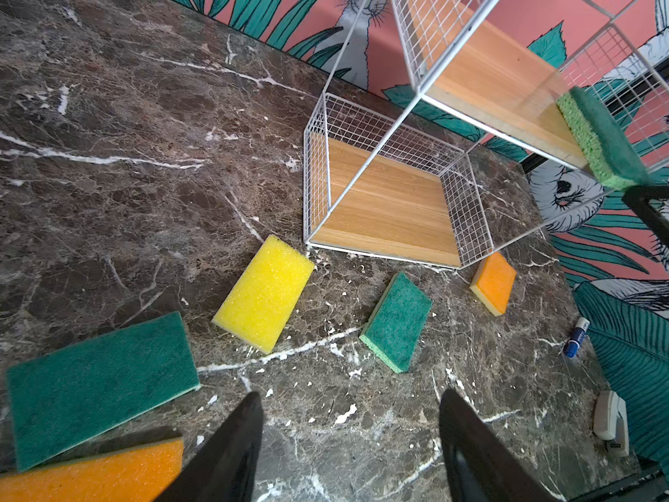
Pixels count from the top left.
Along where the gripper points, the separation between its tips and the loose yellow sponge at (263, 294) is 0.202 metres.
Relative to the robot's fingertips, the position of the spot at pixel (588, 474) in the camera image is lower.
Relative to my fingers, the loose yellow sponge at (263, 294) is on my left.
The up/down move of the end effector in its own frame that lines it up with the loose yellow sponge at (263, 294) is 0.104 metres down.
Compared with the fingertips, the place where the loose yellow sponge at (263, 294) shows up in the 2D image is higher.
